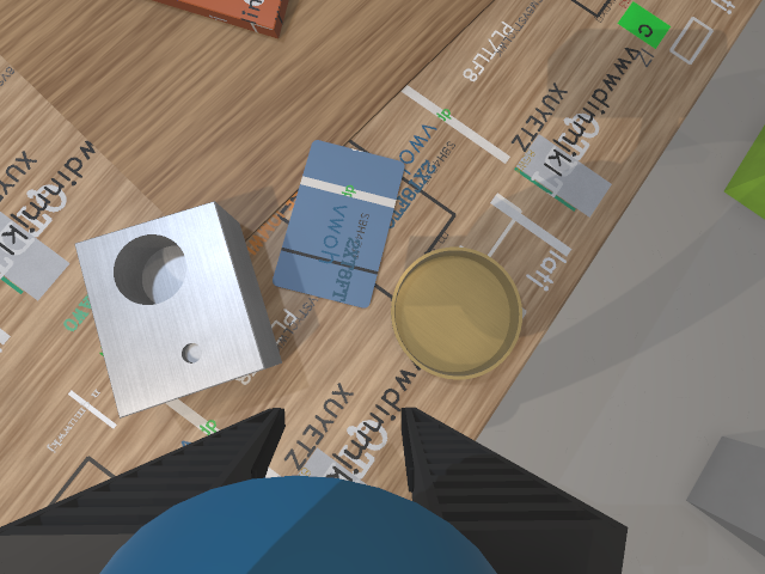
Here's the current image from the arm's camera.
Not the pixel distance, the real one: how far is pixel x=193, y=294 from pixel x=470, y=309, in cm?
13.8 centimeters
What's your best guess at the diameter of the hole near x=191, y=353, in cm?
0.9 centimeters
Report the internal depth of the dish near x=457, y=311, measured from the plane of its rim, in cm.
1.0 centimeters
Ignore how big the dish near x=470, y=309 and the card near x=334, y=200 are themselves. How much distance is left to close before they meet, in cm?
1.2 centimeters
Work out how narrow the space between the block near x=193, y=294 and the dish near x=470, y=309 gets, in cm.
6.1 centimeters
